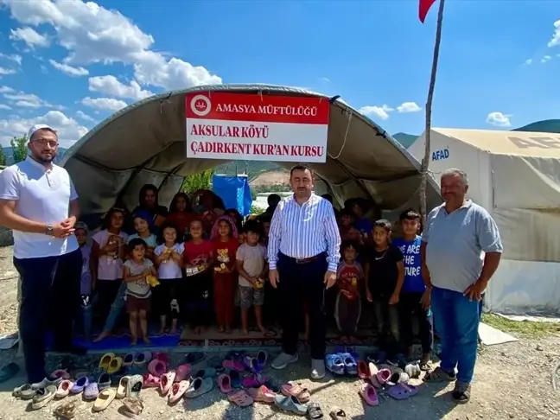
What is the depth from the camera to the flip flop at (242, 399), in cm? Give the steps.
Edge pixels: (227, 398), (253, 398)
Physical span across the view: about 22.6 cm
Span in the image = 253 - 227 = 26 px
Focal length: about 380 px
Distance = focal length * physical span / span in the image = 380 * 22.6 / 26 = 330.3 cm
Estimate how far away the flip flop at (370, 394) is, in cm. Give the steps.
Edge pixels: (364, 383), (375, 406)
Physical span across the view: about 23.5 cm
Span in the image = sqrt((375 - 364)^2 + (406 - 383)^2) = 25 px
Distance = focal length * physical span / span in the image = 380 * 23.5 / 25 = 357.2 cm
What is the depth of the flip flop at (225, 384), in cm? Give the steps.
Edge pixels: (224, 373), (224, 393)
Physical span across the view: about 19.0 cm
Span in the image = 393 - 373 = 20 px
Distance = focal length * physical span / span in the image = 380 * 19.0 / 20 = 361.0 cm
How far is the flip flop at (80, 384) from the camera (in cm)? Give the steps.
Edge pixels: (86, 376), (73, 394)
Physical span across the view: about 20.5 cm
Span in the image = sqrt((86 - 73)^2 + (394 - 376)^2) = 22 px
Distance = focal length * physical span / span in the image = 380 * 20.5 / 22 = 354.1 cm
